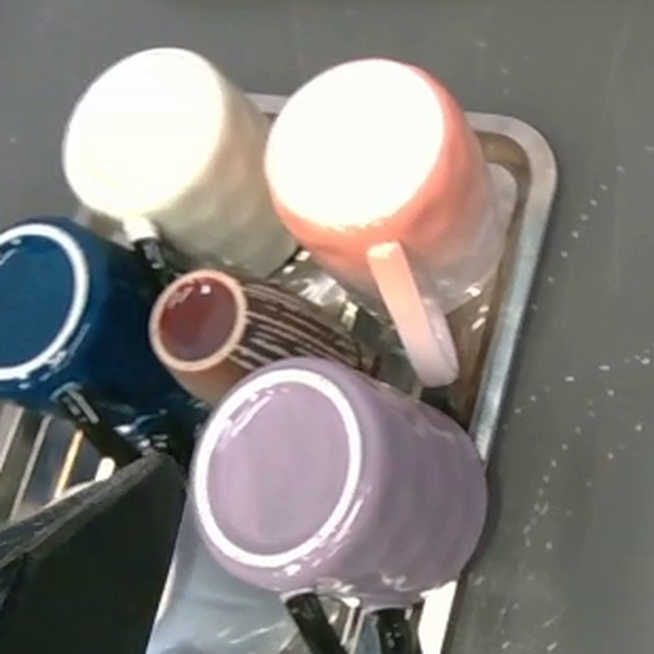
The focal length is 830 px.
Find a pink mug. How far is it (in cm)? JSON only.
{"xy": [377, 172], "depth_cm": 31.2}
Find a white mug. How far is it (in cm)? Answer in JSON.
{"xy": [166, 140], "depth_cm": 35.1}
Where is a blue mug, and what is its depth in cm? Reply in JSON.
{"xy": [49, 312], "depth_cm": 34.6}
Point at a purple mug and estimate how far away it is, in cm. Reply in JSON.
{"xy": [335, 485], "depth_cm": 27.7}
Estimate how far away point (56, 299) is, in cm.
34.7
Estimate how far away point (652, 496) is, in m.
0.341
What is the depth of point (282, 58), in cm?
45.7
